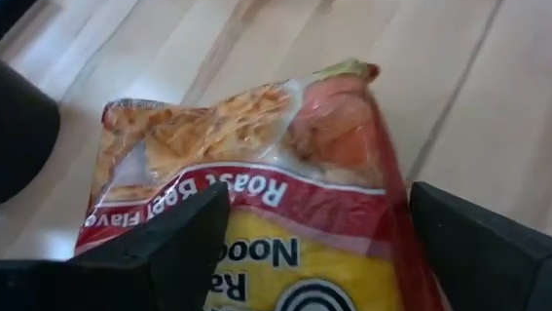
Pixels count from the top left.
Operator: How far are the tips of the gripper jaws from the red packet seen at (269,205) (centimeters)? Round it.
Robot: about 2 cm
